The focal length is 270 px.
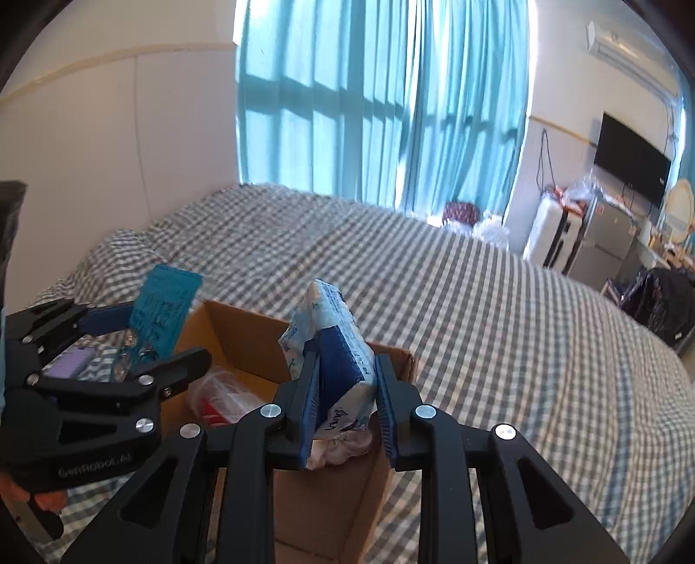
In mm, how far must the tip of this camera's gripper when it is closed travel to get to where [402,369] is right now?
103

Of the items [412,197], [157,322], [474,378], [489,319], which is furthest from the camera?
[412,197]

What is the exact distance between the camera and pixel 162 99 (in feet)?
1.388

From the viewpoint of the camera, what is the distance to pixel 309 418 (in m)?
0.082

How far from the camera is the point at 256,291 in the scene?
39.1 centimetres

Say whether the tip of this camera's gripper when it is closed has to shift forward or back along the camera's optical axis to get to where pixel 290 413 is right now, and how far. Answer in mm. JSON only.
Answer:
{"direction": "back", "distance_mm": 52}

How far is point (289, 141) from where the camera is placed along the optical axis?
984 mm

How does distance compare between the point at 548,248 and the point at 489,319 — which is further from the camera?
the point at 548,248

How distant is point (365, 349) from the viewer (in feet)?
0.384

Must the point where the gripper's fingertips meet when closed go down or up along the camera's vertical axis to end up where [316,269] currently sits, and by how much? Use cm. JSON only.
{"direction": "up", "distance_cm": 7.2}

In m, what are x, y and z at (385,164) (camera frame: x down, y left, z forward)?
(-0.901, -0.279, 1.749)

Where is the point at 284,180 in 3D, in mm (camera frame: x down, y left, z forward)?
(-480, 269, 1077)

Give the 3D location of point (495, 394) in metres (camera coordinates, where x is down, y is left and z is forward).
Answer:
(0.127, -0.182, 0.273)

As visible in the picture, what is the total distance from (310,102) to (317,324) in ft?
3.841

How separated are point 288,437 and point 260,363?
0.738ft

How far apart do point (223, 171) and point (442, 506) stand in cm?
89.3

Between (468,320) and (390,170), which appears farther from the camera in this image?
(390,170)

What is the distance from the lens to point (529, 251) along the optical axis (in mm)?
1483

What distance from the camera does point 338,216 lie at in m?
0.583

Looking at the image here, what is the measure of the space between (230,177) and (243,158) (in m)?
0.100

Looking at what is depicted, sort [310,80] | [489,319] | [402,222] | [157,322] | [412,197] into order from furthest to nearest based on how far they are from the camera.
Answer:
1. [412,197]
2. [310,80]
3. [402,222]
4. [489,319]
5. [157,322]

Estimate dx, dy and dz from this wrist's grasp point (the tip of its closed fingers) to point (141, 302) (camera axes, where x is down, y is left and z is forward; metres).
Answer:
(-0.029, 0.134, 0.008)

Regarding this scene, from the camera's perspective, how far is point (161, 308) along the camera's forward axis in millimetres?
127

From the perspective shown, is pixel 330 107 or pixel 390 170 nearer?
pixel 330 107

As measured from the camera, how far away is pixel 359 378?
10.1cm

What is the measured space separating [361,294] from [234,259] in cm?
25.3

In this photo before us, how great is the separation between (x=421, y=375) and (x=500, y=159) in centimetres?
207.1
